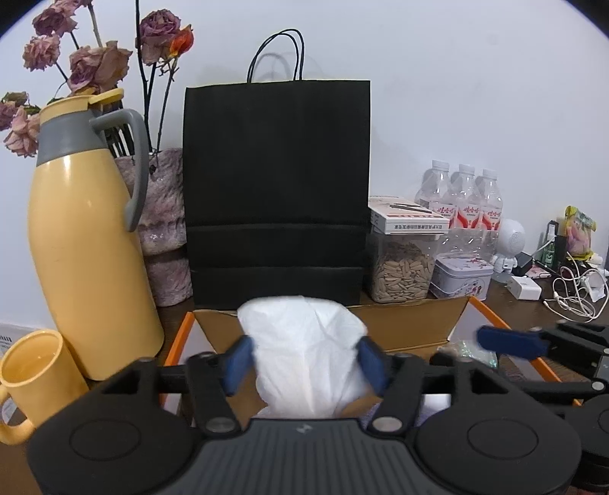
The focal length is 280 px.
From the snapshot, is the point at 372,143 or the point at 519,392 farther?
the point at 372,143

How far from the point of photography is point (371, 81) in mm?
403

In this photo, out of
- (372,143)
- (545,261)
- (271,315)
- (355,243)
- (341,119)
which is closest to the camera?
(271,315)

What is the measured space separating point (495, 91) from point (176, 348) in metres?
0.72

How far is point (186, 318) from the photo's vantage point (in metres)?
0.27

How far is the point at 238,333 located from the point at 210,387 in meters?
0.22

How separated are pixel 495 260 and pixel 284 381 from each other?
1.928ft

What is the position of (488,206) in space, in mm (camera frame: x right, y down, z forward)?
(361, -136, 461)

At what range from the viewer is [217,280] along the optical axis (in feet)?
1.34

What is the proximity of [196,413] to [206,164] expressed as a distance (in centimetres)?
35.5

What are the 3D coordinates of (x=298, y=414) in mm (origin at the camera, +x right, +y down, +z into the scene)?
(-3, 67, 125)

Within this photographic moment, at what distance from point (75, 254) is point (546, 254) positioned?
2.998ft

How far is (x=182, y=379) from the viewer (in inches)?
3.62

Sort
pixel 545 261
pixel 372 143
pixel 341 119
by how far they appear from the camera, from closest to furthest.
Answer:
pixel 341 119 → pixel 372 143 → pixel 545 261

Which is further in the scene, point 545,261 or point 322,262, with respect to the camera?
point 545,261

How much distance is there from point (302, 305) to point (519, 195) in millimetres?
641

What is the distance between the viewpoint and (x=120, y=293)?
0.26 metres

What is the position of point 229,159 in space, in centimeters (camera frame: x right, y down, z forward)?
(-10.1, -15.5, 34.8)

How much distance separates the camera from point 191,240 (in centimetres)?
38.2

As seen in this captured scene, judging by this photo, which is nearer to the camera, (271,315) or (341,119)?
(271,315)

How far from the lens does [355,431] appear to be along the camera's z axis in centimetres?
5.8

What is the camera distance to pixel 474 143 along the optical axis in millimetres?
455

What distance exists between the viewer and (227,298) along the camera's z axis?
1.378 feet
